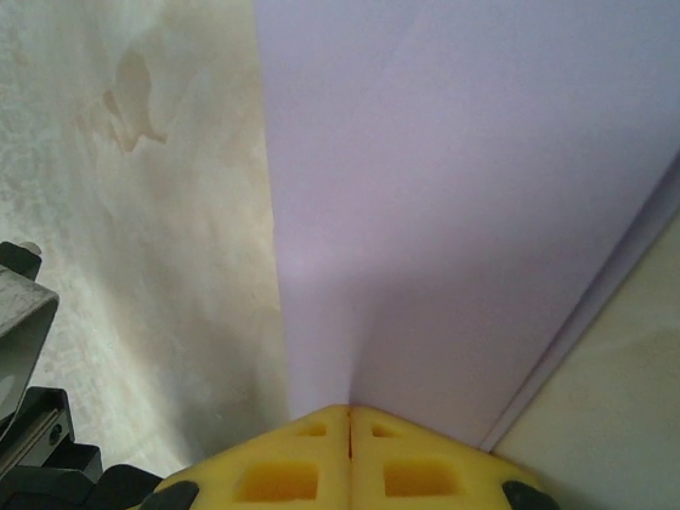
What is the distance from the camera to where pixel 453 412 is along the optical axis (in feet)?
0.243

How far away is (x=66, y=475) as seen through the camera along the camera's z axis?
116 millimetres

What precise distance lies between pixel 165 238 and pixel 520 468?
115 millimetres

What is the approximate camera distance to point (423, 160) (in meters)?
0.067

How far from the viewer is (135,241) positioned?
0.543 feet

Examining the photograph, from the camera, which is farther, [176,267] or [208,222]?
[176,267]

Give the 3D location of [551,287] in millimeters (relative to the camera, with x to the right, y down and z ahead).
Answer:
(25, 4, 57)

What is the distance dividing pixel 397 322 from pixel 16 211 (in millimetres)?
354

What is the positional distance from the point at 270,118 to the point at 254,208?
0.067 ft

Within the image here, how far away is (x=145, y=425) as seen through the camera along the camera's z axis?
0.697 ft

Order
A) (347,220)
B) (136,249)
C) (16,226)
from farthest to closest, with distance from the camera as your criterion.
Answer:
(16,226) → (136,249) → (347,220)

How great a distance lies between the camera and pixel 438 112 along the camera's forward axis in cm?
6.3

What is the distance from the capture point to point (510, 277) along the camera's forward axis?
0.061m

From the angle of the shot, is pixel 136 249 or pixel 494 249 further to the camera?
pixel 136 249

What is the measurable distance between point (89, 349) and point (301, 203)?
0.734ft

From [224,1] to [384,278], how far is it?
64 millimetres

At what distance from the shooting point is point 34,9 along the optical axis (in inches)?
7.47

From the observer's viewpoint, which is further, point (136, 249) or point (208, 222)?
point (136, 249)

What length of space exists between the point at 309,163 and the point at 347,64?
19 millimetres

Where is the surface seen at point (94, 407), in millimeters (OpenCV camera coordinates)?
(-150, 93, 292)

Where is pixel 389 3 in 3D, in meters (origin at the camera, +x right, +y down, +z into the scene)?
(0.007, -0.035, 0.065)

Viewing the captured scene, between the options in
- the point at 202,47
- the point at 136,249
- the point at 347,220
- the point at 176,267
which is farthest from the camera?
the point at 136,249

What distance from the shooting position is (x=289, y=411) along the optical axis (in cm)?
11.2
